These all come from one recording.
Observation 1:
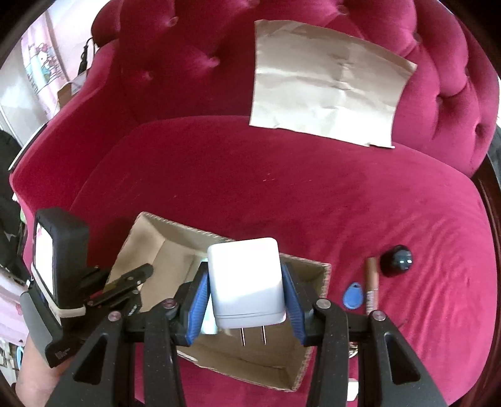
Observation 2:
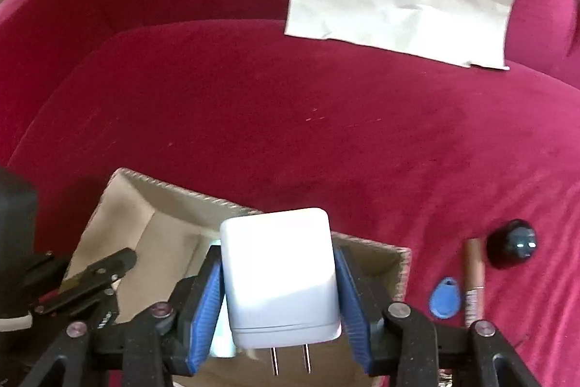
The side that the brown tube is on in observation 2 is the right.
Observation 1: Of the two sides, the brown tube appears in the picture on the right.
